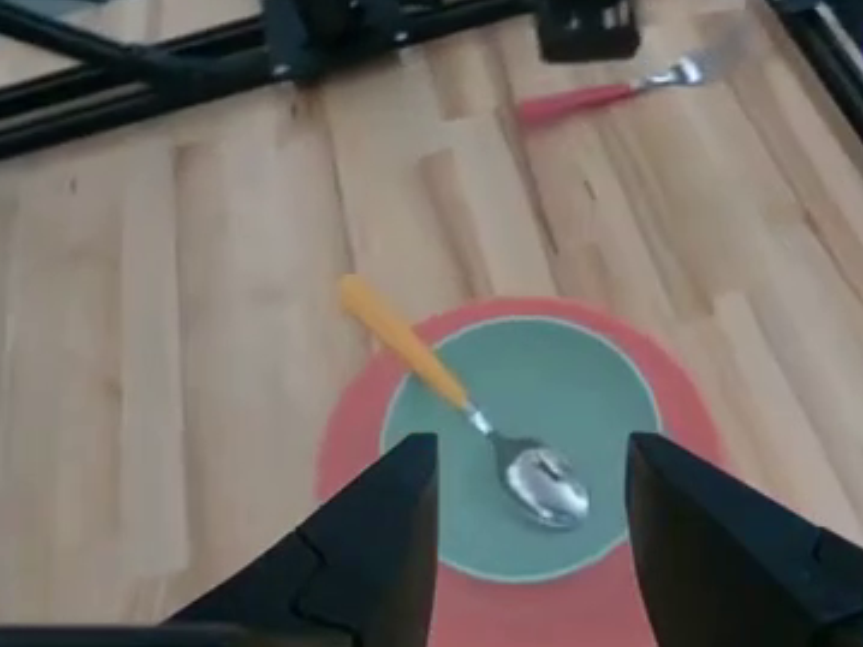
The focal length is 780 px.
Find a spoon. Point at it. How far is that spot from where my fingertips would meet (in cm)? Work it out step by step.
Where the fingertips would meet: at (544, 463), depth ≈ 10.9 cm
Spoon: at (537, 477), depth ≈ 45.1 cm
Forward = object depth − fingertip depth = 45.1 − 10.9 = 34.2 cm
Right of the fingertips ≈ 2.9 cm
Down from the fingertips ≈ 6.6 cm
Straight-line distance = √(forward² + right² + down²) = √(34.2² + 2.9² + 6.6²) = 35.0 cm
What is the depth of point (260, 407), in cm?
53.2
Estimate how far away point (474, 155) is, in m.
0.619
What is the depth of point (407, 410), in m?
0.440
